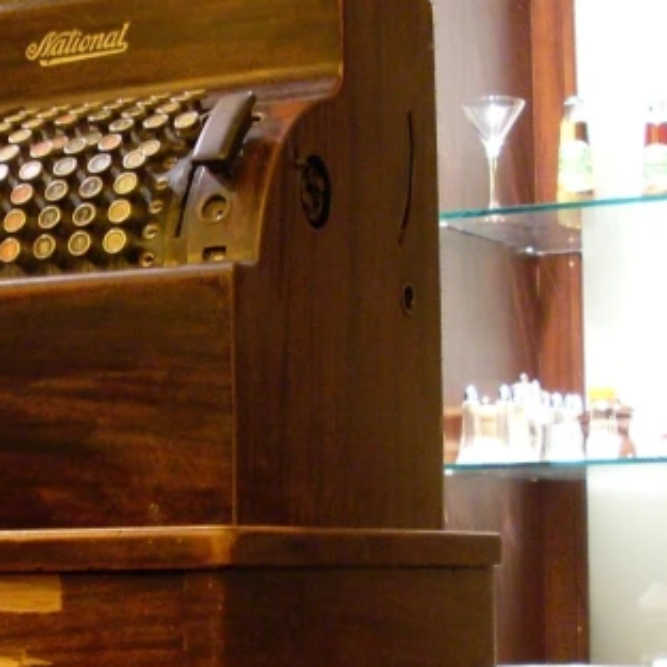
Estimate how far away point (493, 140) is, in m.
2.656
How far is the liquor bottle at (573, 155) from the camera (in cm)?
264.8
